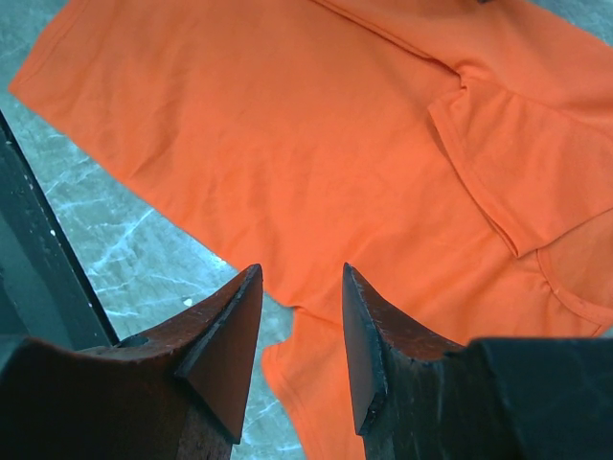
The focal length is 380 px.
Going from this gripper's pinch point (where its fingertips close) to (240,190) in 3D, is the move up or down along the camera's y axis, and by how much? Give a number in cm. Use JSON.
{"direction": "up", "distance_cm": 5.3}

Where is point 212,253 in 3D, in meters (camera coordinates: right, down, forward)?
(-0.092, 0.023, 0.340)

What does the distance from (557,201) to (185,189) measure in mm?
329

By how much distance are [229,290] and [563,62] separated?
369 mm

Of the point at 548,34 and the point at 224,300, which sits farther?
the point at 548,34

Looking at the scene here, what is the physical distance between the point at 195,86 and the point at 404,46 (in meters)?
0.198

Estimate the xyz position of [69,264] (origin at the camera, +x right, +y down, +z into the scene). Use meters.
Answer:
(-0.229, 0.034, 0.349)

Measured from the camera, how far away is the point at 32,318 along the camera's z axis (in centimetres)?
34.5

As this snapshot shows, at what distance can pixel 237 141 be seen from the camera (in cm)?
34.7

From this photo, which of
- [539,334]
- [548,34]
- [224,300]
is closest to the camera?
[224,300]

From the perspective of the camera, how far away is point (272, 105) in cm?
34.8

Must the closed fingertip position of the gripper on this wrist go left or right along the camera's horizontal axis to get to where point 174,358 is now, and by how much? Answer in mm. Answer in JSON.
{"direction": "left", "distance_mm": 18}

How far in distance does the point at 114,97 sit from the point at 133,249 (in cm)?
15.0

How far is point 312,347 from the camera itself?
1.057 feet

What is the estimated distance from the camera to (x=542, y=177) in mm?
323

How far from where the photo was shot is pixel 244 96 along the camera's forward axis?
35.1 cm

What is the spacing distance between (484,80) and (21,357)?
14.81 inches

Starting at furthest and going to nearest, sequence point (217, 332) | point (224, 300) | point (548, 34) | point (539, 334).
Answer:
point (548, 34)
point (539, 334)
point (224, 300)
point (217, 332)

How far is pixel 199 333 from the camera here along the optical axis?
82 millimetres

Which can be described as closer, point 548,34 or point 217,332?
point 217,332

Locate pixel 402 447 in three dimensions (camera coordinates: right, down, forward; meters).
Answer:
(0.014, 0.036, 0.061)

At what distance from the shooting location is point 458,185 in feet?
1.076

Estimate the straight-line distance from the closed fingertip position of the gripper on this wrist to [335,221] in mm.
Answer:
187

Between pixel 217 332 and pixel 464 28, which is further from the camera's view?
pixel 464 28

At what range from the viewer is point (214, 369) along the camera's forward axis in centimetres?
8.2

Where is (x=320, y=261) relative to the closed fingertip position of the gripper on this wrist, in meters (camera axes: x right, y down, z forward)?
(0.011, 0.010, 0.181)

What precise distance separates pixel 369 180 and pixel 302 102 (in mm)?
96
